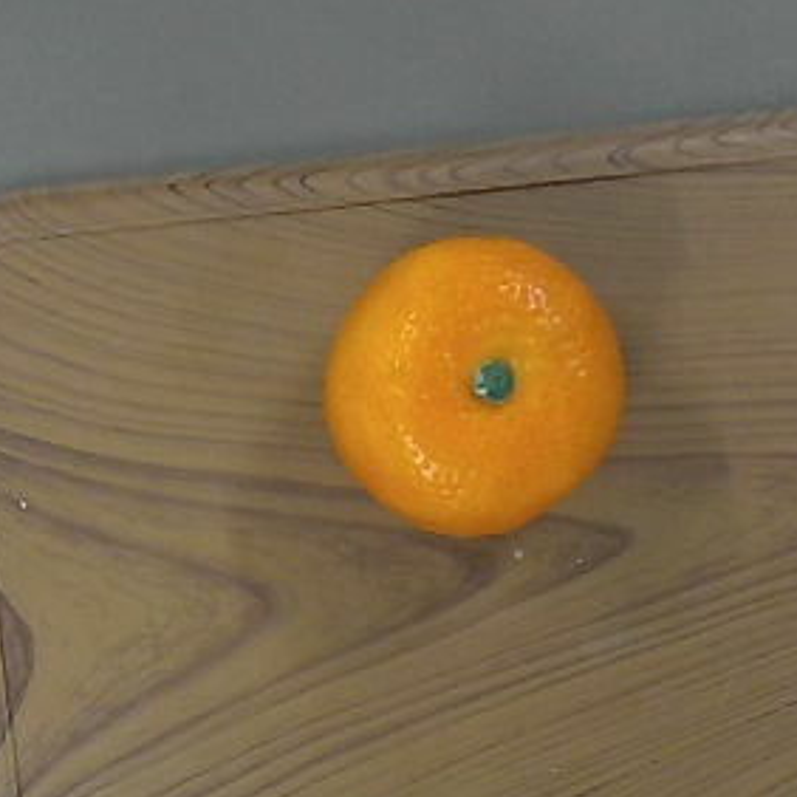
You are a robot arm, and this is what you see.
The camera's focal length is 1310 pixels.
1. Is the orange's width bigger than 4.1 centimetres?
yep
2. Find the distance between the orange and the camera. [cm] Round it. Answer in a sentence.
Its depth is about 29 centimetres.
